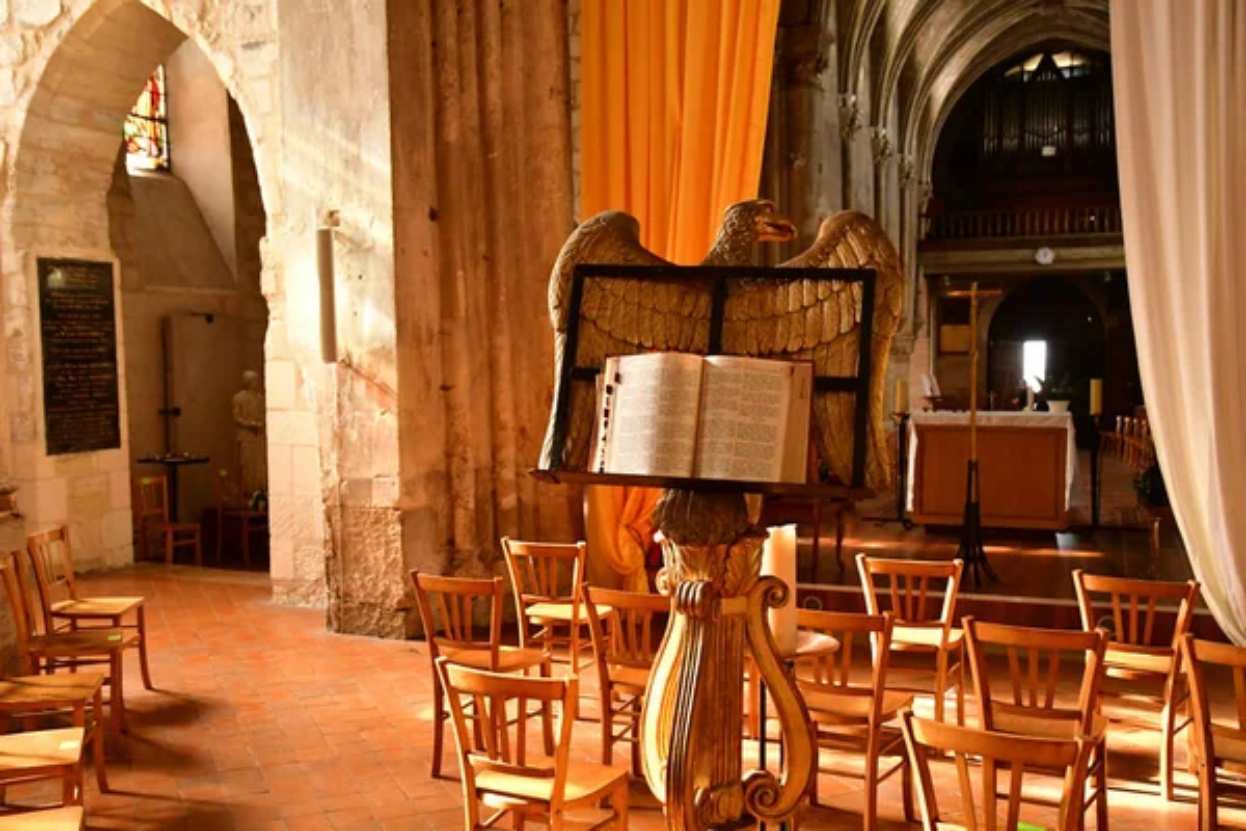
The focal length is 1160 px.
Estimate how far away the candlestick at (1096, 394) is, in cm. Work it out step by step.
Edges: (1095, 378), (1095, 416)
True size ≈ 24.8 cm
Size in pixels = 416 − 378 = 38 px
Distance = focal length × true size / size in pixels = 1160 × 24.8 / 38 = 757.1 cm
